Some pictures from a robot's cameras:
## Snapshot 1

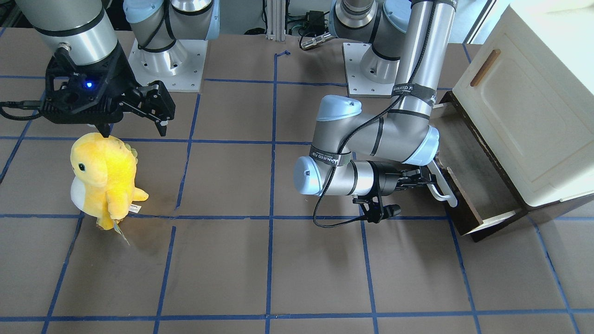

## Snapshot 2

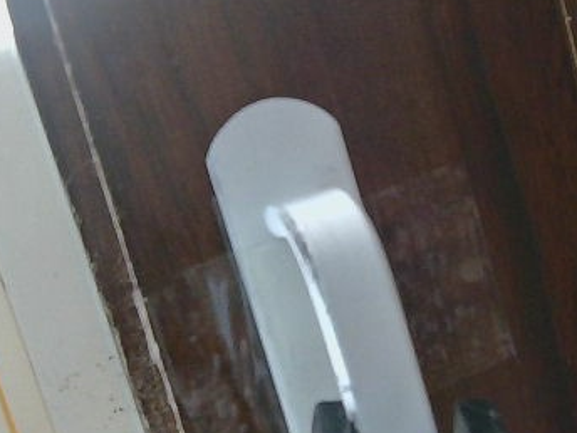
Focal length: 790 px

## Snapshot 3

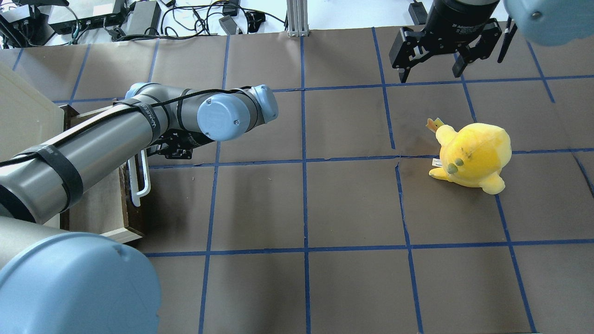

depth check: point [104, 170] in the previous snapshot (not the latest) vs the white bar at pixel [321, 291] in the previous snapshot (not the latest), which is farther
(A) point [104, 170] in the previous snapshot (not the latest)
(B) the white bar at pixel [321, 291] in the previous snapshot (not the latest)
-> A
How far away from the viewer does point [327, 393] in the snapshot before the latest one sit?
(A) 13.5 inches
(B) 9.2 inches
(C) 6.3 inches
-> C
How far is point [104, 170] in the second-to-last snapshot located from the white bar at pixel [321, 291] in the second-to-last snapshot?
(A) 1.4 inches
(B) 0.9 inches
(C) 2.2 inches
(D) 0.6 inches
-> C
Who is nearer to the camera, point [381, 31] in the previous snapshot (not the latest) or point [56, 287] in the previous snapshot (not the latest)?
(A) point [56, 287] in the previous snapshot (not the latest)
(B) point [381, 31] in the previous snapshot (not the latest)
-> B
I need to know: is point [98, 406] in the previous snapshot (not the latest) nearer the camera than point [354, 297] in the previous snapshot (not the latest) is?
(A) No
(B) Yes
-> A
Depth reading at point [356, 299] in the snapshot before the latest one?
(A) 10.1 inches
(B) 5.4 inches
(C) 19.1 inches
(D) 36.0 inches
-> B
